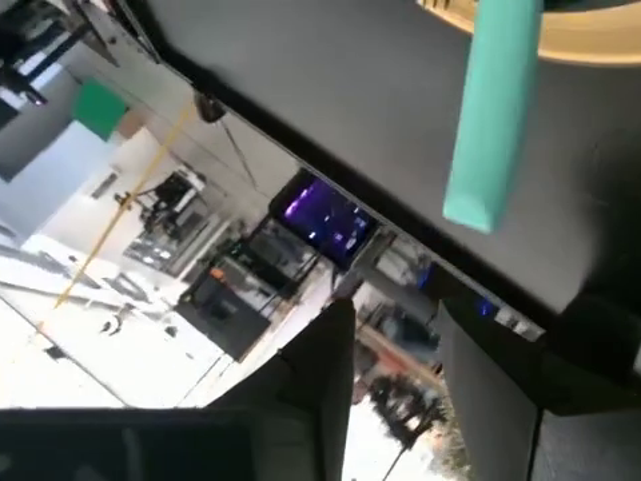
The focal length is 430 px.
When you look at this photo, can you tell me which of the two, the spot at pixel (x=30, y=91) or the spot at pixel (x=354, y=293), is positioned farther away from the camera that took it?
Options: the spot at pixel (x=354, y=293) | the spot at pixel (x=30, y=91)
the spot at pixel (x=30, y=91)
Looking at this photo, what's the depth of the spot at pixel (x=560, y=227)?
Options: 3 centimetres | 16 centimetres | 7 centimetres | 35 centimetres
35 centimetres
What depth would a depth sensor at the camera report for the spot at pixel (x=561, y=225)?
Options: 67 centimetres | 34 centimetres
34 centimetres
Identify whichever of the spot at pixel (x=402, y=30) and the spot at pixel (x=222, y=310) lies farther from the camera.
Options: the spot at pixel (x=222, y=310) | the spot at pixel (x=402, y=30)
the spot at pixel (x=222, y=310)
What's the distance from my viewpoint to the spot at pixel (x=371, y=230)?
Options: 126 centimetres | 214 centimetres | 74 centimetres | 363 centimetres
214 centimetres
